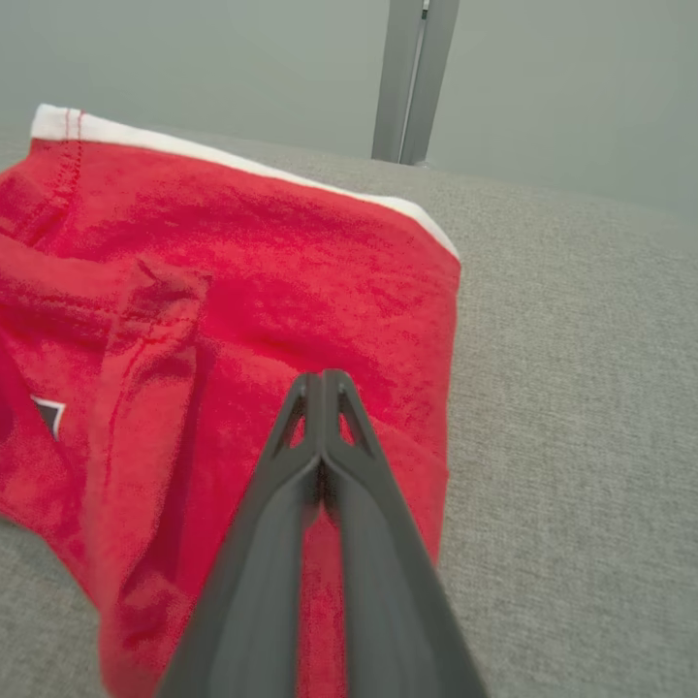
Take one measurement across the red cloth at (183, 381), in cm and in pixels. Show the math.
Real span ≈ 13.3 cm
Opposite edges: (25, 526), (384, 199)
Span in pixels = √((384 − 25)² + (526 − 199)²) = 486 px
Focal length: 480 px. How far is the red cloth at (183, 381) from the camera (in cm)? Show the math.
Depth = focal length × real span ÷ span in pixels = 480 × 13.3 ÷ 486 = 13.1 cm
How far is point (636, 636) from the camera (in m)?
0.127
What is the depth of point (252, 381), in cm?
12.3
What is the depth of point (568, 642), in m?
0.126
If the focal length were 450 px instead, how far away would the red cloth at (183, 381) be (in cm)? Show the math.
Depth = focal length × real span ÷ span in pixels = 450 × 13.3 ÷ 486 = 12.3 cm
